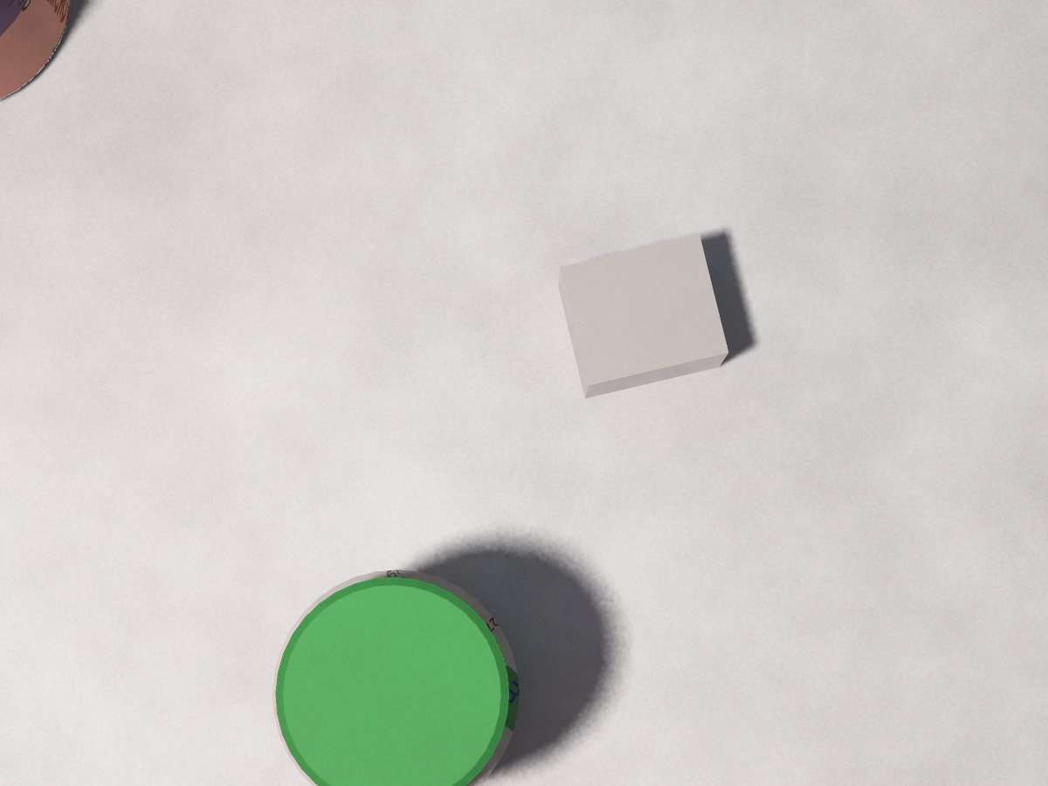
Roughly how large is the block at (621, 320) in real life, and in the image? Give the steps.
Physical size ~ 4.0 cm
Edge pixels: (570, 333), (714, 299)
Size in the image = sqrt((714 - 570)**2 + (333 - 299)**2) = 148 px
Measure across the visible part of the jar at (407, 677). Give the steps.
Physical size ~ 6.0 cm
Edge pixels: (274, 677), (517, 677)
Size in the image = 517 - 274 = 243 px
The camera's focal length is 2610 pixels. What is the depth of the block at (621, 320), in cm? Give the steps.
Distance from the camera = focal length * physical size / size in the image = 2610 * 4.0 / 148 = 70.5 cm
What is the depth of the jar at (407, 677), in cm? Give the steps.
Distance from the camera = focal length * physical size / size in the image = 2610 * 6.0 / 243 = 64.4 cm
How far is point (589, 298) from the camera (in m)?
0.704
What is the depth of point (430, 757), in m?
0.618
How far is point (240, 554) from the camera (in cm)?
73.1
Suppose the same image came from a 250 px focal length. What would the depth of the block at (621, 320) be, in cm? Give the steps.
Distance from the camera = focal length * physical size / size in the image = 250 * 4.0 / 148 = 6.8 cm
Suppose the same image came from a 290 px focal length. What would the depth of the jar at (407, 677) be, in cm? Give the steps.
Distance from the camera = focal length * physical size / size in the image = 290 * 6.0 / 243 = 7.2 cm
